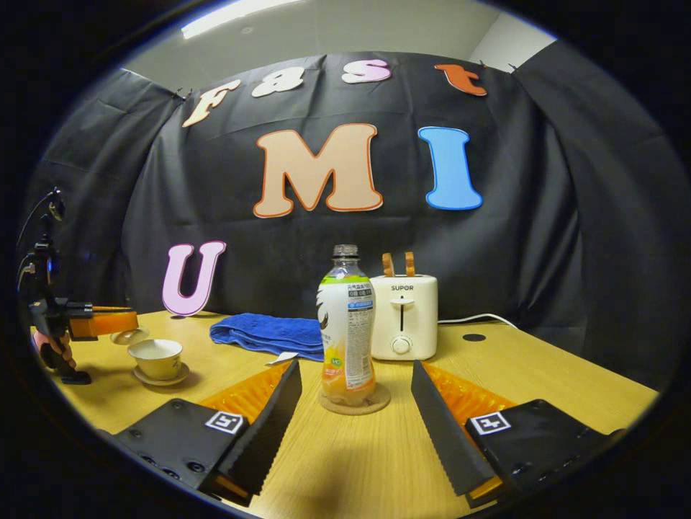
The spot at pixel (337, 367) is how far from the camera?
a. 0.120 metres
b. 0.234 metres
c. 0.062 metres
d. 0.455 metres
b.
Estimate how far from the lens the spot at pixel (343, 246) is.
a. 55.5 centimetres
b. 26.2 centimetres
b.
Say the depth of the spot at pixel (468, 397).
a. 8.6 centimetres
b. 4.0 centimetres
a.
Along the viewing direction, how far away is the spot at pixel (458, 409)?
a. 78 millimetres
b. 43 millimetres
a.
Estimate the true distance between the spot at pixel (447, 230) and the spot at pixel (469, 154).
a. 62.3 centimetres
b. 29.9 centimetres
b.
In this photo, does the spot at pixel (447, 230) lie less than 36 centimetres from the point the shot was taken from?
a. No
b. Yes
a.
